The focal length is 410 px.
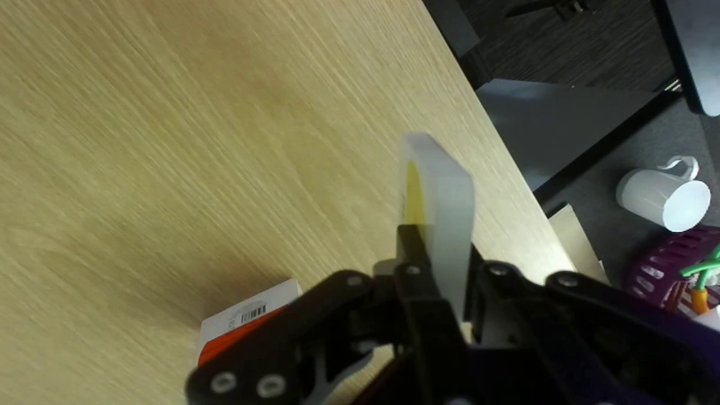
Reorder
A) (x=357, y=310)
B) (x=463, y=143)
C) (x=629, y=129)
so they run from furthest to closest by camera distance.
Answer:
(x=629, y=129) → (x=463, y=143) → (x=357, y=310)

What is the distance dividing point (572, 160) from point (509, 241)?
31.7 cm

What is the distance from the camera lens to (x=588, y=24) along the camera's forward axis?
3.944ft

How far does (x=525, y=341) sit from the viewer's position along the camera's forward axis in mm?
91

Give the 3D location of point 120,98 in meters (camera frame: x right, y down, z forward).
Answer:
(-0.167, -0.074, 0.288)

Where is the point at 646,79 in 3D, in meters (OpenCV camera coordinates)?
(0.911, -0.399, 1.316)

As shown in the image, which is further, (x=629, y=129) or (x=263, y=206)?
(x=629, y=129)

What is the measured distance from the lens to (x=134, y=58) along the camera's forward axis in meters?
0.281

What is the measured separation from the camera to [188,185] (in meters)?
0.319

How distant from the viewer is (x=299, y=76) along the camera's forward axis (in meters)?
0.310

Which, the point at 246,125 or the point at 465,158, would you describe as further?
the point at 465,158

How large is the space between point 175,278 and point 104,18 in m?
0.198

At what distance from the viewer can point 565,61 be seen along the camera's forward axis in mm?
1226

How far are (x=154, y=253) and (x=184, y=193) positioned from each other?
2.27 inches

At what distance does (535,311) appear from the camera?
0.100 meters

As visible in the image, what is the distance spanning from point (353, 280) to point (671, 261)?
28.16 inches

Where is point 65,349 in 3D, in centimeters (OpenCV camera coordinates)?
(-24.3, 12.0, 34.1)

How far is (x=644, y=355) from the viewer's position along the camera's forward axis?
3.98 inches

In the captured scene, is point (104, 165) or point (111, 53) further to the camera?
point (104, 165)

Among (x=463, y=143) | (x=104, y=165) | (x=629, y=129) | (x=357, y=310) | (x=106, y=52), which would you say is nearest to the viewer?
(x=357, y=310)

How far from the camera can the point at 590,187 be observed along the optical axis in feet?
2.054

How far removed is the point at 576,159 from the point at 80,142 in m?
0.640

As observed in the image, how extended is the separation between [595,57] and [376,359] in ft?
4.053
